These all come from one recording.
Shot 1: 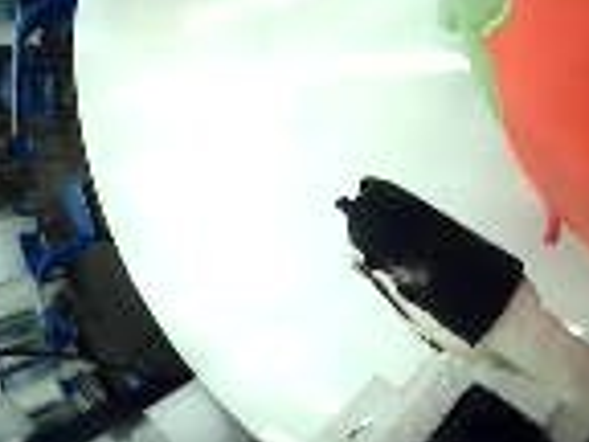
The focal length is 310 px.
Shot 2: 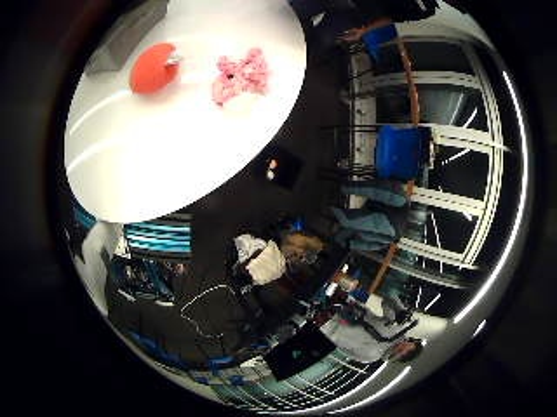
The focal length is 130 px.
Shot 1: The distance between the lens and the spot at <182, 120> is 20.7 cm.
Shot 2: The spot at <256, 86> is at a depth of 26.4 cm.
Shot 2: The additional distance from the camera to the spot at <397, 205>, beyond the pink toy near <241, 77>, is 68.3 cm.
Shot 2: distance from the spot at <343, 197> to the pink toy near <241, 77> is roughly 229.2 cm
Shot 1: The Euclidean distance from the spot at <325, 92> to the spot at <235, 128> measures 6.6 cm.
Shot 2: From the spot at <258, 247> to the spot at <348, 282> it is 70.9 cm.
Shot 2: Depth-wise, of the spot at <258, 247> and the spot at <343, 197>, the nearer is the spot at <258, 247>.
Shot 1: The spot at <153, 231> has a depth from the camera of 27.9 cm.
